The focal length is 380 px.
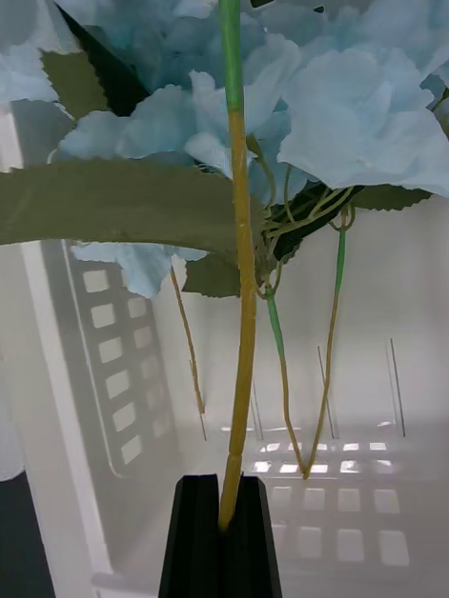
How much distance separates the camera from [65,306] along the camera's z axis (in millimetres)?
238

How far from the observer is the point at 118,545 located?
249 mm

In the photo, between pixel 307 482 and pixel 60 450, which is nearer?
pixel 307 482

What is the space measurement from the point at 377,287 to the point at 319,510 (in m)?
0.165

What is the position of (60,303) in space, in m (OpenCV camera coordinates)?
(-0.103, 0.003, 0.235)

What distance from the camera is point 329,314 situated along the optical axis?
276 mm

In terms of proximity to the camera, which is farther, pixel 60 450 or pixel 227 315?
pixel 60 450

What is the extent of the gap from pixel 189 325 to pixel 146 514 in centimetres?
14.8

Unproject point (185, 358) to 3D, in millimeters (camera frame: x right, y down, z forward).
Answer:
(-33, 51, 318)

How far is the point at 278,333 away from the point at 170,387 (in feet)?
0.355

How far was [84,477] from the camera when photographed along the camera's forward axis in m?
0.238

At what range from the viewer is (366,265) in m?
0.264

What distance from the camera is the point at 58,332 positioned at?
9.09 inches

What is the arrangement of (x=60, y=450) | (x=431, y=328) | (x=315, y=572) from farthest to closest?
(x=60, y=450), (x=431, y=328), (x=315, y=572)

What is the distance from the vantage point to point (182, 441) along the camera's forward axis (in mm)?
329

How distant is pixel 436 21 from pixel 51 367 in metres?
0.271

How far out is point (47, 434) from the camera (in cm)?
38.7
